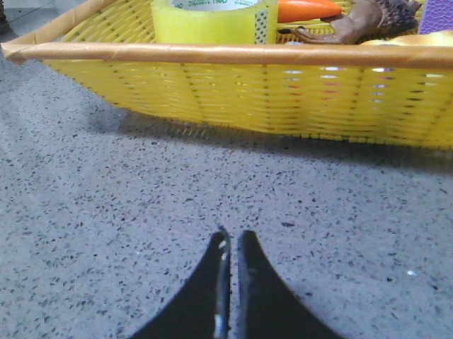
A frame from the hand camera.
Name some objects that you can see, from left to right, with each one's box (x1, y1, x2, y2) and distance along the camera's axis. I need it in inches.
1. yellow basket: [2, 0, 453, 149], 6.6 in
2. yellow tape roll: [151, 0, 277, 44], 10.9 in
3. brown toy animal: [292, 0, 421, 44], 13.1 in
4. pale yellow object: [362, 30, 453, 47], 9.2 in

